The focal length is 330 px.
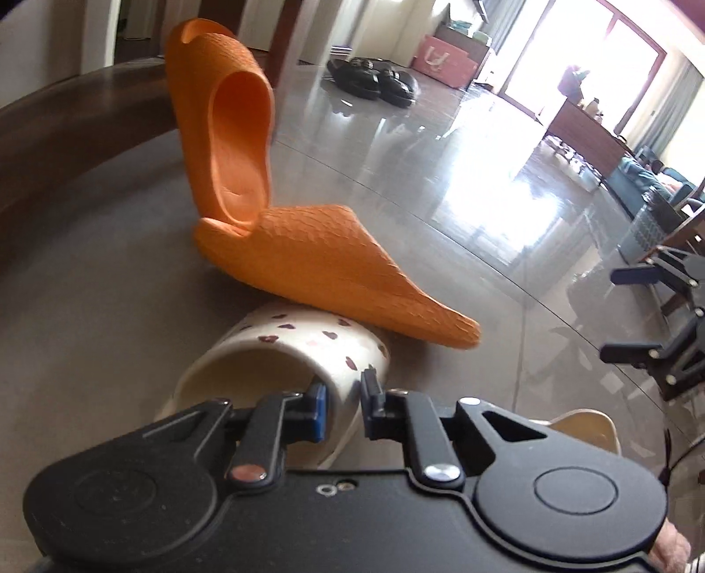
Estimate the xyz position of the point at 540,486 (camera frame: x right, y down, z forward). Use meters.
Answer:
(0.038, 0.035, 0.048)

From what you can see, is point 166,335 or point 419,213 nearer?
point 166,335

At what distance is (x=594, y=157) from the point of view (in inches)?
68.36

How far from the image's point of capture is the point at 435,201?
21.51 inches

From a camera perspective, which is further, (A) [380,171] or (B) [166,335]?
(A) [380,171]

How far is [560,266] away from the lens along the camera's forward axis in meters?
0.591

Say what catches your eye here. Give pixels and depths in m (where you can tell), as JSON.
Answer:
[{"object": "dark wooden bench", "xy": [66, 146]}, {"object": "cream heart-print slipper", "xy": [309, 353]}, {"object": "black sandals", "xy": [375, 79], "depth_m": 0.773}]

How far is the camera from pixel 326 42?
2.856 feet

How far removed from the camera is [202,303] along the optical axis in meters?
0.279

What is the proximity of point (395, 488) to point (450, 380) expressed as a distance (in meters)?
0.282

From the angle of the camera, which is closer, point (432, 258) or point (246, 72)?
point (246, 72)

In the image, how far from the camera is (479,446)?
0.069m

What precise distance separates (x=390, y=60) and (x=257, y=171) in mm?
1941

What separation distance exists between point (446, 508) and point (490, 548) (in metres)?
0.012

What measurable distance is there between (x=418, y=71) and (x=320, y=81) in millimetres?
1321

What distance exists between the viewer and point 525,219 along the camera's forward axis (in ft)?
2.205

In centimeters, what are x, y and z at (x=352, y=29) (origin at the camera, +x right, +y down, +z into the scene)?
(2.7, -107.5, 95.1)

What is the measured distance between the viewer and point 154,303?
0.860ft
